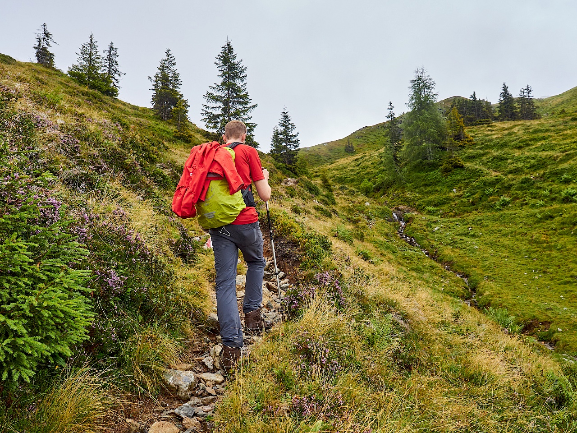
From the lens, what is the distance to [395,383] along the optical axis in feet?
10.8

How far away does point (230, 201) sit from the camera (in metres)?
3.14

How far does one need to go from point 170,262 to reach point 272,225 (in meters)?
4.09

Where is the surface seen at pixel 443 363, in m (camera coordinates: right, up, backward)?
(2.62, -2.48, -4.22)

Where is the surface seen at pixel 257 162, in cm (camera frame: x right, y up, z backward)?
(-44, 76, -351)

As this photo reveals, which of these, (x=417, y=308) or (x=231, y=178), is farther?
(x=417, y=308)

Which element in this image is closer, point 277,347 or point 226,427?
point 226,427

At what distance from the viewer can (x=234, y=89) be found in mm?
23484

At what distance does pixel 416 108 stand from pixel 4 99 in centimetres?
4599

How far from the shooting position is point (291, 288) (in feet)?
16.3

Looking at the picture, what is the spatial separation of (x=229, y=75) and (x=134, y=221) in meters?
23.4

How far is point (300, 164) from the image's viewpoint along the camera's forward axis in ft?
120

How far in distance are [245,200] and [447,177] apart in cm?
3520

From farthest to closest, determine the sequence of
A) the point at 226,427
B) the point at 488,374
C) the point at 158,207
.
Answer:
the point at 158,207 > the point at 488,374 > the point at 226,427

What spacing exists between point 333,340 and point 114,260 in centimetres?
317

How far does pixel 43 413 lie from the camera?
6.04 feet

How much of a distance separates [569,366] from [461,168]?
1238 inches

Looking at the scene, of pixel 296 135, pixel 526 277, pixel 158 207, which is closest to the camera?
pixel 158 207

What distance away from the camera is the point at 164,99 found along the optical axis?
109 feet

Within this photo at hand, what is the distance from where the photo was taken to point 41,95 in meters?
7.64

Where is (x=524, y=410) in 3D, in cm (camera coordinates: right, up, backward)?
(328, -270, -348)

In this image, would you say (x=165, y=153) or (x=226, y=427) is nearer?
(x=226, y=427)

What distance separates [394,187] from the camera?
122 ft
